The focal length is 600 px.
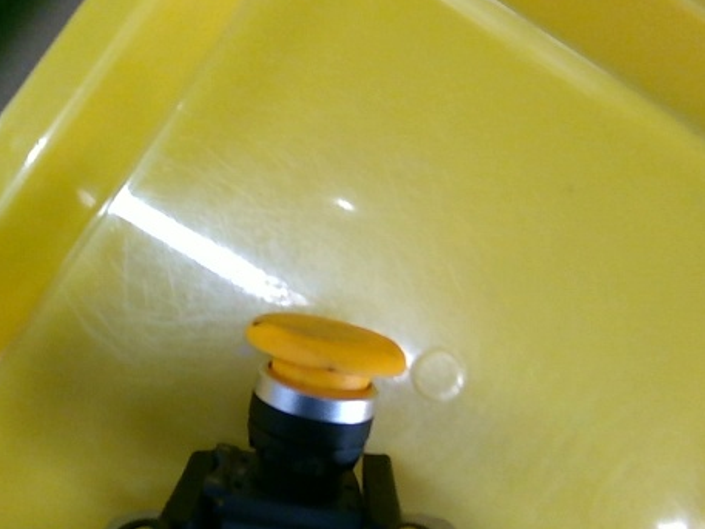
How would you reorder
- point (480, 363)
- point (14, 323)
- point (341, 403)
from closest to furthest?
1. point (341, 403)
2. point (14, 323)
3. point (480, 363)

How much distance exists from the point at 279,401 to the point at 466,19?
5.29 inches

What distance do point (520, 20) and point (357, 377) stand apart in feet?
0.430

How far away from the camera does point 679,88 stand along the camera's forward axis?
191 millimetres

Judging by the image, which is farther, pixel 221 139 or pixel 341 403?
pixel 221 139

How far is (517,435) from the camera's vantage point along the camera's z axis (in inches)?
7.10

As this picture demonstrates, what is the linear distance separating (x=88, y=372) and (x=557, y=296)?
5.52 inches

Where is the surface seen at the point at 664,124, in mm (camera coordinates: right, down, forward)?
(102, -46, 198)

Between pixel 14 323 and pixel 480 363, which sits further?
pixel 480 363

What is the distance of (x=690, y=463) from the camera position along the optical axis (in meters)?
0.188

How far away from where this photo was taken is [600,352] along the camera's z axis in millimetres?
187

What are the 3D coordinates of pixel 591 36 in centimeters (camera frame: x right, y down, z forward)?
(7.5, -7.2, 19.0)

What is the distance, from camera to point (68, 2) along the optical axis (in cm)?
17.1

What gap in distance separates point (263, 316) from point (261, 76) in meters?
0.076

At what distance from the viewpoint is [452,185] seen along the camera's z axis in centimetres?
18.4

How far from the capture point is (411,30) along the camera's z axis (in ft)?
0.615

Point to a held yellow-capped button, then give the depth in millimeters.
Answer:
[317,387], 130 millimeters

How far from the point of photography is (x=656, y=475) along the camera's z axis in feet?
0.611
